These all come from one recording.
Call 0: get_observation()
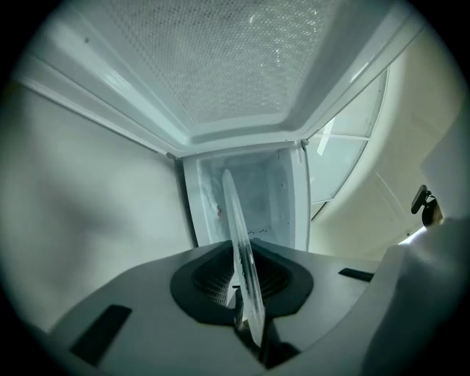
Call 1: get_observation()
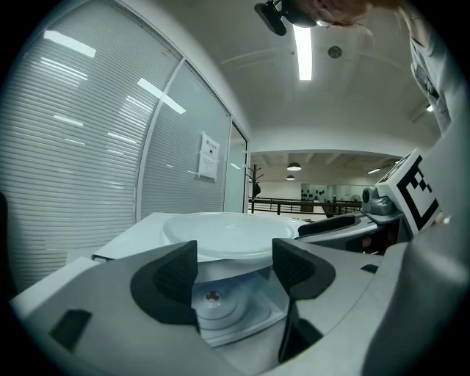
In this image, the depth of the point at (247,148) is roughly 2377 mm.
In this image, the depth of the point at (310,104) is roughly 1937 mm.
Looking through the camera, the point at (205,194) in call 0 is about 235 mm away.
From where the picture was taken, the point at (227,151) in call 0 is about 199 mm away.
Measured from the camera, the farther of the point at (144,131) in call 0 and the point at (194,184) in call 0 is the point at (194,184) in call 0.
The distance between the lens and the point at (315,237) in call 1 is 103 mm.
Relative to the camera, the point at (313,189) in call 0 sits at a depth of 1282 mm.
